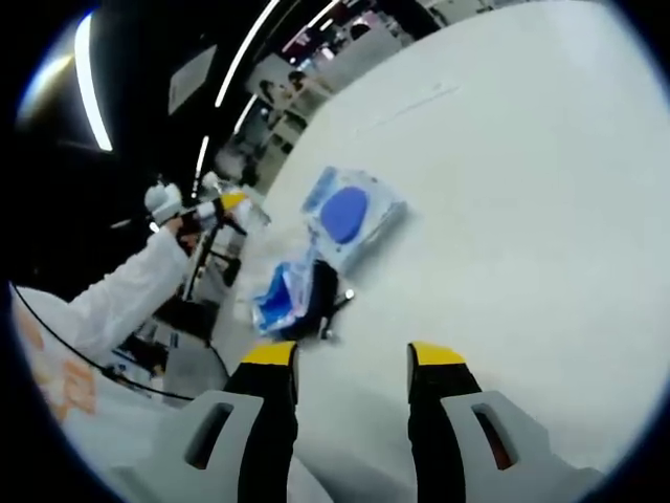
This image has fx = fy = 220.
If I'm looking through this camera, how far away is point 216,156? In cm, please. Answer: 376.8
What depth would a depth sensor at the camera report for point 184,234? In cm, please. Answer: 32.2
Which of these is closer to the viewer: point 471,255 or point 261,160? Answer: point 471,255
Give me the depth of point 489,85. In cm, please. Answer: 20.2
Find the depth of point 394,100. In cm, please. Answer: 39.1
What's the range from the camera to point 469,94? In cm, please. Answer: 22.6
